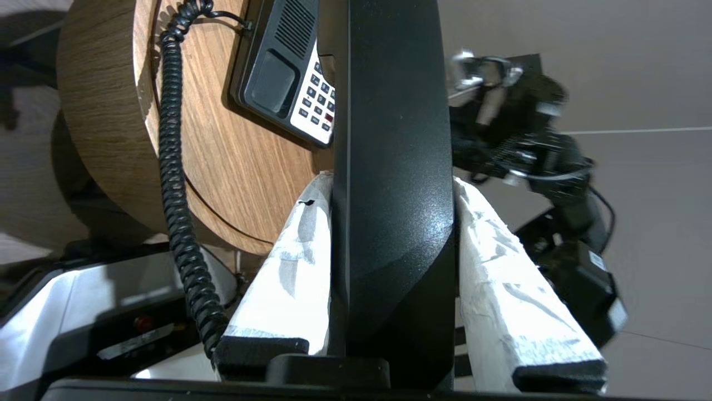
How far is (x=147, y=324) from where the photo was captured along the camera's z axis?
2.009 ft

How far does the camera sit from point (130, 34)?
289 mm

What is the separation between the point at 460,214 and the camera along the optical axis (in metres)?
0.098

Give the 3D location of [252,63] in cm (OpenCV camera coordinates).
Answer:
(-10.3, -14.0, 35.6)

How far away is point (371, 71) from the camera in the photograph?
4.07 inches

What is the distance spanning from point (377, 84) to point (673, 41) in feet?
2.709

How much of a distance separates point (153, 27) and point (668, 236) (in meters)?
0.998

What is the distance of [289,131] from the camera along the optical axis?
1.394 ft

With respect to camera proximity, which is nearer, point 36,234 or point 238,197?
point 238,197

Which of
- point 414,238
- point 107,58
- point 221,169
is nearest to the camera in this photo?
point 414,238

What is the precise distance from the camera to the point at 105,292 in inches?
21.94

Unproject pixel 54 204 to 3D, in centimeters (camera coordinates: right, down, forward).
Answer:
(-62.6, -0.1, 74.0)

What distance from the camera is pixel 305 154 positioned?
19.31 inches

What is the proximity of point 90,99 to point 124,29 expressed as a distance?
77 millimetres

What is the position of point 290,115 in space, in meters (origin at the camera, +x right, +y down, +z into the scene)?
(-0.075, -0.102, 0.408)

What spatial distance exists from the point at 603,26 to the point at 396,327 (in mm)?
774

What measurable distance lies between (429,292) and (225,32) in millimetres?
375

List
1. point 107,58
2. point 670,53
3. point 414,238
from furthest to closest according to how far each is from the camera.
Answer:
point 670,53 → point 107,58 → point 414,238

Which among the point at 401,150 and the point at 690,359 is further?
the point at 690,359

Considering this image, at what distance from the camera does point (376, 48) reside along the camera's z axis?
0.345 feet

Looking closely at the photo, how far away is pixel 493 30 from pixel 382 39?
684mm

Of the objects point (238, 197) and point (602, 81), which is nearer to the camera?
point (238, 197)

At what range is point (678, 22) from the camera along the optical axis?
24.36 inches
